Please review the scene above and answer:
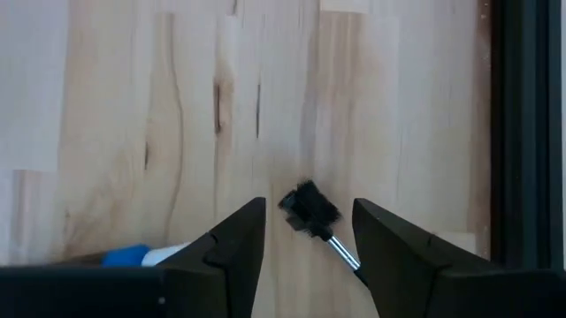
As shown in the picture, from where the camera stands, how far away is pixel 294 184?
5.90 inches

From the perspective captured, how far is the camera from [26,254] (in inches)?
5.62

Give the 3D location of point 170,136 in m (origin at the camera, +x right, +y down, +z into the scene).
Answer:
(-0.058, -0.012, 0.149)

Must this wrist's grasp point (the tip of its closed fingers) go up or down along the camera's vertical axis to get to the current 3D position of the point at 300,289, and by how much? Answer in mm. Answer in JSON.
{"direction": "down", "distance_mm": 48}

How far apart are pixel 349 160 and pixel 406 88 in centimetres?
5.0

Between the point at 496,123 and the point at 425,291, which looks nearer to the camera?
the point at 425,291

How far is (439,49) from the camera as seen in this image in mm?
157

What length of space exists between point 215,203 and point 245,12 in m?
0.10

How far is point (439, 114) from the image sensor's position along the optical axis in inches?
6.10

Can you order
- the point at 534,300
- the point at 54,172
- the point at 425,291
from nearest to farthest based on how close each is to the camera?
the point at 534,300, the point at 425,291, the point at 54,172

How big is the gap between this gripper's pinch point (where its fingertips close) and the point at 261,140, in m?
0.06

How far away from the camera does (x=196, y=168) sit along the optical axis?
14.8 centimetres

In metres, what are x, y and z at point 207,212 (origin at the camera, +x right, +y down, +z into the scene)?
(-0.039, 0.027, 0.147)

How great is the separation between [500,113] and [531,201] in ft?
0.15

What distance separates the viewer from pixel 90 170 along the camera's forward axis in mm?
146

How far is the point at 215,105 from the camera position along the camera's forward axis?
15.1cm

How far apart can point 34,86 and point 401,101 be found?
193 millimetres

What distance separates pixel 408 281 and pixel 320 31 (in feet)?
0.43

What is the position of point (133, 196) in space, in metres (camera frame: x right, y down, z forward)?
(-0.076, 0.019, 0.146)

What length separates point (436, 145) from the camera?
0.15 m

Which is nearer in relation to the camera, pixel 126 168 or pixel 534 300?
pixel 534 300

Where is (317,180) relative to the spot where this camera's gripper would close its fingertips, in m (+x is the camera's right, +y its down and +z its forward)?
(0.008, -0.008, 0.041)

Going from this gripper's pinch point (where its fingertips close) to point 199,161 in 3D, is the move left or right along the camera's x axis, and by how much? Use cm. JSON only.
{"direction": "left", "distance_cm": 5.4}

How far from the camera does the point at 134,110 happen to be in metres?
0.15

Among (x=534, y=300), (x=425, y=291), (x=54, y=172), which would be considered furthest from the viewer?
(x=54, y=172)

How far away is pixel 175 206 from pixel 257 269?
0.07m

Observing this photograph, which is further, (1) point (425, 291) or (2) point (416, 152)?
(2) point (416, 152)
